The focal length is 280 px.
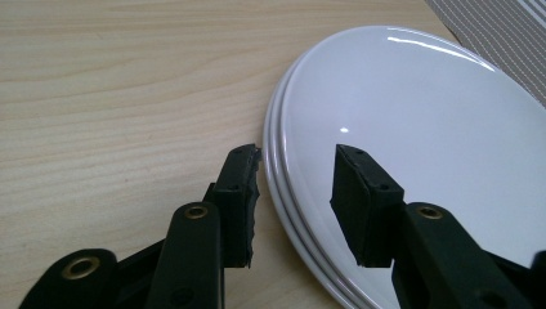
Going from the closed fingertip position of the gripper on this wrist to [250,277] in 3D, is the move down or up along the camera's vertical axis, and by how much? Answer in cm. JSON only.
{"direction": "down", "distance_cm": 5.2}

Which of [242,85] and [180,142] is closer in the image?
[180,142]

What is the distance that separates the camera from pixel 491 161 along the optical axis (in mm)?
198

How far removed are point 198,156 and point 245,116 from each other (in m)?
0.040

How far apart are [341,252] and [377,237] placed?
0.176ft

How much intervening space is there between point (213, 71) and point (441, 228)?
163mm

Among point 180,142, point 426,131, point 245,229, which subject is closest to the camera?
point 245,229

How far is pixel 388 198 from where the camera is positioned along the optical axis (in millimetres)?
73

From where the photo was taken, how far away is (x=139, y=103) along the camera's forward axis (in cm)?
16.4

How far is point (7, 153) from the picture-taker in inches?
5.32

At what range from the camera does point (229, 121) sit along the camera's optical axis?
17.2cm

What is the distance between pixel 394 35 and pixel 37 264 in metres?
0.252

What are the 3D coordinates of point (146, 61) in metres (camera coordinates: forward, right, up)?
(0.179, -0.082, 0.060)

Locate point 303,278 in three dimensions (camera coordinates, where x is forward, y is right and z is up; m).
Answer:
(0.139, 0.015, -0.062)

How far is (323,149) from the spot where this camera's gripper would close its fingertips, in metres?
0.061

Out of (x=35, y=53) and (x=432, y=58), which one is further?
(x=432, y=58)

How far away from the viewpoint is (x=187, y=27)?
0.655ft

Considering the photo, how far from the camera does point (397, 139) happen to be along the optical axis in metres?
0.191

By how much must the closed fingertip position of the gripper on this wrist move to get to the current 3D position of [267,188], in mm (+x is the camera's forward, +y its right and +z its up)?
(43, -13, -12)

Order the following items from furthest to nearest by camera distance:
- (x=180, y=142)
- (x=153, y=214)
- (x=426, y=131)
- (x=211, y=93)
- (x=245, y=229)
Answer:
(x=426, y=131) > (x=211, y=93) > (x=180, y=142) > (x=153, y=214) > (x=245, y=229)

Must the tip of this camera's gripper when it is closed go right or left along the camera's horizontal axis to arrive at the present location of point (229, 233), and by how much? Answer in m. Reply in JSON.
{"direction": "left", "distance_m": 0.021}

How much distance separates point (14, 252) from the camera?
11.8 cm

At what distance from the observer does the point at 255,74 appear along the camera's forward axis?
194 millimetres

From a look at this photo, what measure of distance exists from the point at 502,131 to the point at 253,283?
0.212m

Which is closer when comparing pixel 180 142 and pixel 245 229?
pixel 245 229

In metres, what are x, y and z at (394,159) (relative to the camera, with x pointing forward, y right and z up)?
(0.182, 0.079, -0.003)

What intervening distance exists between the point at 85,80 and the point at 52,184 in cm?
6.5
